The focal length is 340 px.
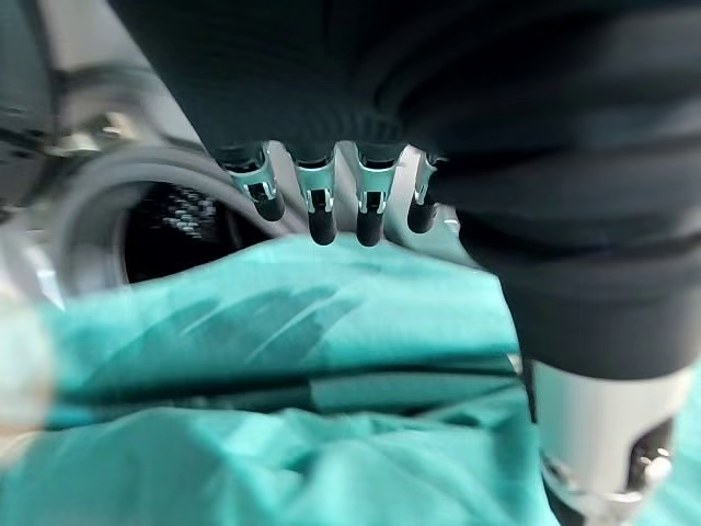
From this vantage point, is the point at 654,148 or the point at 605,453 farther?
the point at 605,453

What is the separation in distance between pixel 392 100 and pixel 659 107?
41 mm

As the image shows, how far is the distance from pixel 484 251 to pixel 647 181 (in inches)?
1.04

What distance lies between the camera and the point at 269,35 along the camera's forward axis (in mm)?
58

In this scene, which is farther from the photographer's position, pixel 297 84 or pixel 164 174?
pixel 164 174

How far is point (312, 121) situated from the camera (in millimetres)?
81

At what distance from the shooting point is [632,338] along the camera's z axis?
0.201 feet

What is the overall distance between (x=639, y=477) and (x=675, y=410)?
0.018 meters

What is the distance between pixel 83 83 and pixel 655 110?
14.17 inches

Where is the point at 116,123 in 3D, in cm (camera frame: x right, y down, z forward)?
(-20.1, -13.2, 28.5)

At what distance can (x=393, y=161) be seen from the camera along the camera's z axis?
13.1 cm

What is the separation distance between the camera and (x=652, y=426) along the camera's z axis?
0.068 metres

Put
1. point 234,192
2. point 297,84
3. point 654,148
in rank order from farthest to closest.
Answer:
point 234,192 > point 297,84 > point 654,148

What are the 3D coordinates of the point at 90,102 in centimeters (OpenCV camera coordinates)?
(-21.5, -14.5, 27.4)

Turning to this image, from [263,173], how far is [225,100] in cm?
7.4

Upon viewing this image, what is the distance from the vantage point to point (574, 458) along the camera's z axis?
78 millimetres

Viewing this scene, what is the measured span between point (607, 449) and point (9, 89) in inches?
14.46

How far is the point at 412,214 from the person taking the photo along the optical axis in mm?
161

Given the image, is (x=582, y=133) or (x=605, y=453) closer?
(x=582, y=133)

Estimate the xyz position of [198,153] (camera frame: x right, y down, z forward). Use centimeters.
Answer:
(-13.4, -10.8, 28.8)

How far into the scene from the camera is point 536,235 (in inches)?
2.35

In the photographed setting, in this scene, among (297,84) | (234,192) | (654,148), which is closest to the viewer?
(654,148)

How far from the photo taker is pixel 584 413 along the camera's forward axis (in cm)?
7.3
